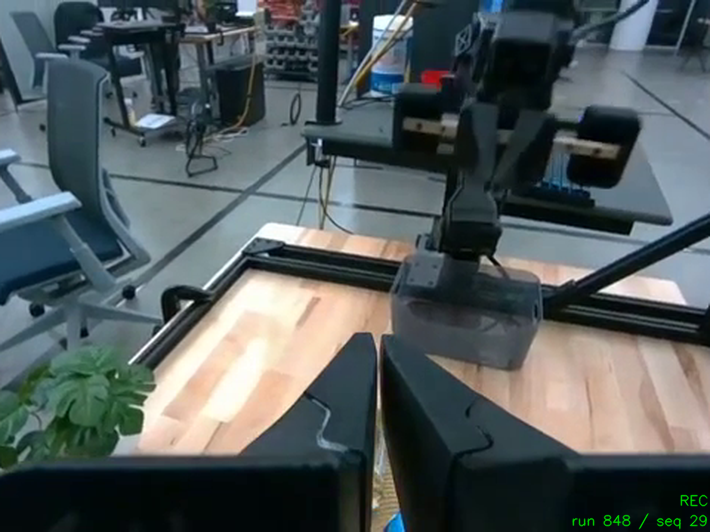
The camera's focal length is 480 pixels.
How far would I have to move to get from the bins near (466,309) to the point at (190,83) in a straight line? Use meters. 3.97
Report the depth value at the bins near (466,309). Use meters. 0.65
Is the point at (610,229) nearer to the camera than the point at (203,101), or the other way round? point at (610,229)
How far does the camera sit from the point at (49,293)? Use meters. 1.57
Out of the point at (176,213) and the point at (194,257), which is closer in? point at (194,257)
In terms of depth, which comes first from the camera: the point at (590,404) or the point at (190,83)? point at (590,404)
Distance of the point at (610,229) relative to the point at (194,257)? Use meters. 1.90
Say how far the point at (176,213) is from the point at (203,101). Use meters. 1.38
